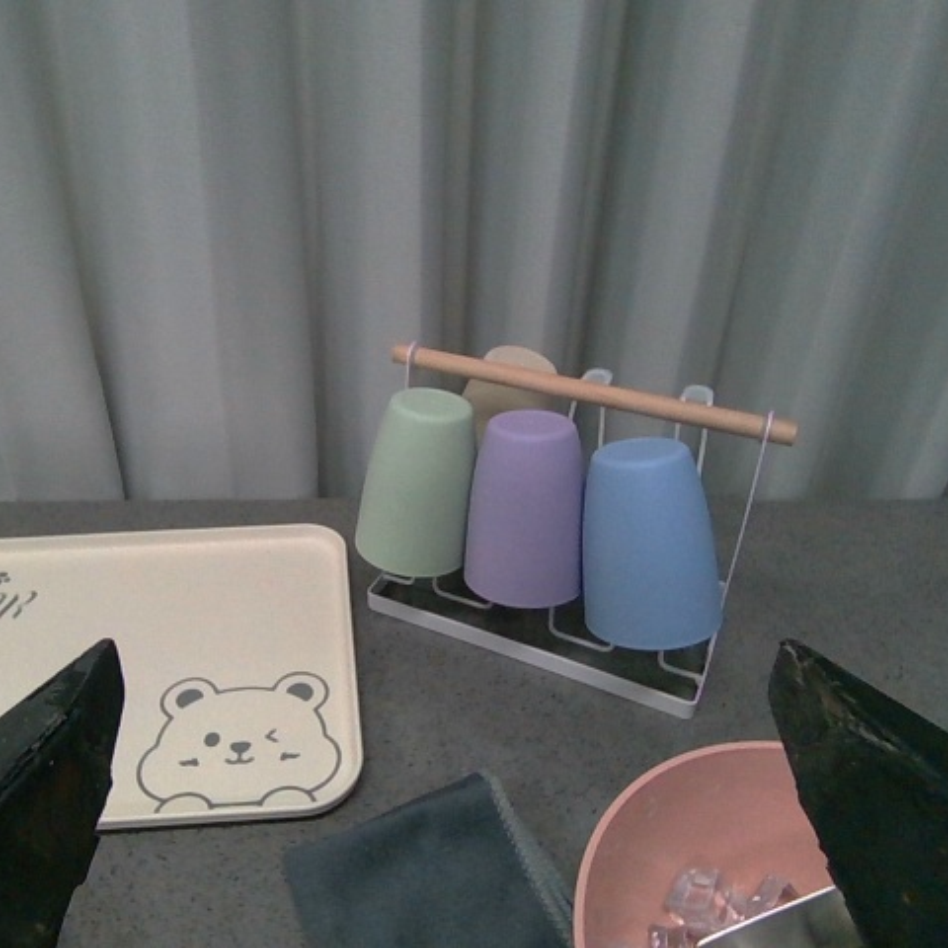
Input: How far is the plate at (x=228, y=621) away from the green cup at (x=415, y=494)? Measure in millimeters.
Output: 171 millimeters or so.
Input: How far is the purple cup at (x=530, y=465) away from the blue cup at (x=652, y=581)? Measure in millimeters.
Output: 91 millimeters or so.
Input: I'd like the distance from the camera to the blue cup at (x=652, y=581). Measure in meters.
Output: It's 0.424 meters away.
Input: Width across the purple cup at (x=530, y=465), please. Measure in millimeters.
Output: The purple cup at (x=530, y=465): about 64 millimeters.
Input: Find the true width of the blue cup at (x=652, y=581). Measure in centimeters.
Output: Looks like 6.9 centimeters.
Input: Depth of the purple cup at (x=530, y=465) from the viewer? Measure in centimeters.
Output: 44.5 centimeters.
